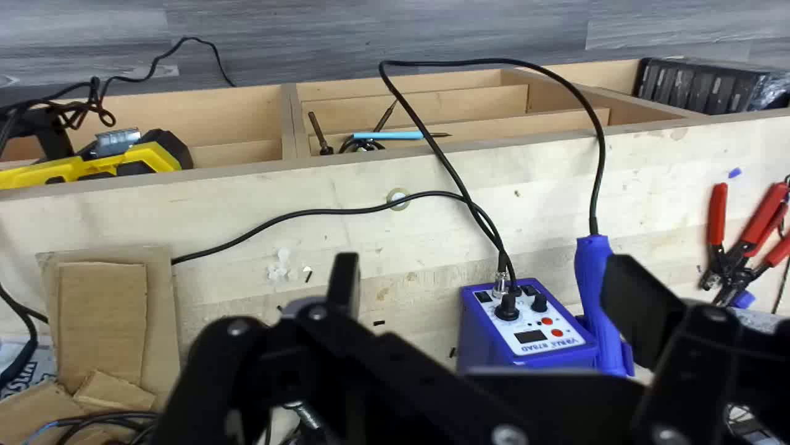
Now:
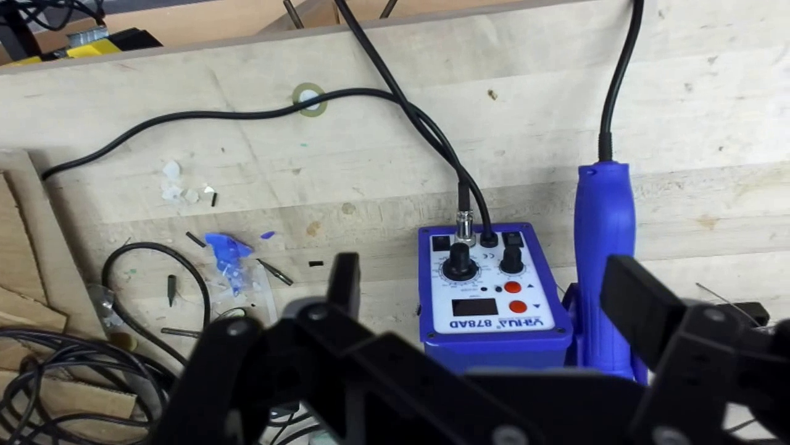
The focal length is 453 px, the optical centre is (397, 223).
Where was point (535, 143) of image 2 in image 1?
[539, 224]
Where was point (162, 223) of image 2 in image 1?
[258, 300]
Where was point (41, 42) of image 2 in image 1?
[72, 141]
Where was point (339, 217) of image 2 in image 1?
[403, 284]
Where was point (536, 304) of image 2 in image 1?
[567, 330]
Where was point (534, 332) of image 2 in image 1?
[575, 347]
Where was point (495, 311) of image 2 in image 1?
[544, 337]
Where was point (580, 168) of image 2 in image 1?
[578, 239]
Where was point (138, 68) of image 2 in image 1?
[275, 179]
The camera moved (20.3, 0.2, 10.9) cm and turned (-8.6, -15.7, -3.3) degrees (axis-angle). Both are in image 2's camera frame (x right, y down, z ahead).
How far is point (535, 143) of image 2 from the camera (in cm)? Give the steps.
Same point in image 1: (539, 224)
Lens distortion: small
With the camera's turn undone = (539, 224) rotated by (8.6, 15.7, 3.3) degrees = (697, 164)
Parallax in x = 697 - 535 = 162 px
Pixels from centre = 697 - 397 = 300 px
Depth = (focal length * move right - pixels from centre * move ahead) / parallax = (453 * 20.3 - 300 * 10.9) / 162 = (9195.9 - 3270) / 162 = 5925.9 / 162 = 36.6 cm
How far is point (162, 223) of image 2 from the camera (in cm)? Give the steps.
Same point in image 1: (258, 300)
Lens distortion: small
With the camera's turn undone = (258, 300) rotated by (8.6, 15.7, 3.3) degrees = (385, 225)
Parallax in x = 385 - 162 = 223 px
Pixels from centre = 385 - 397 = -12 px
Depth = (focal length * move right - pixels from centre * move ahead) / parallax = (453 * 20.3 - (-12) * 10.9) / 223 = (9195.9 - (-130.8)) / 223 = 9326.7 / 223 = 41.8 cm
